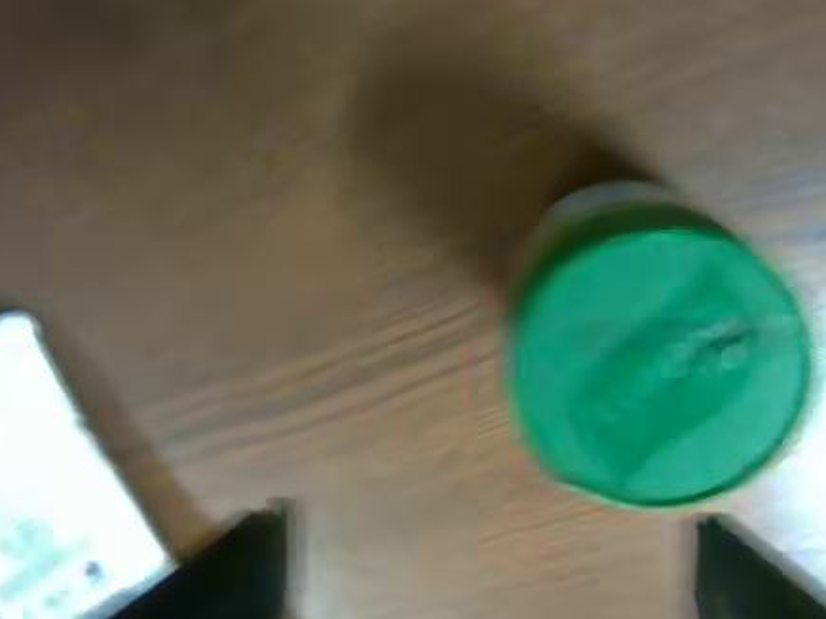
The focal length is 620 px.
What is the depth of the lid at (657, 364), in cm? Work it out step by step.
Real size ≈ 7.1 cm
Edge pixels: (616, 502), (702, 217)
Apparent size = √((702 - 616)² + (502 - 217)²) = 298 px
Depth = focal length × real size / apparent size = 620 × 7.1 / 298 = 14.8 cm
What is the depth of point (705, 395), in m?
0.142
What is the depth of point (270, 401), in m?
0.243
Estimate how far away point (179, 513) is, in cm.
26.6
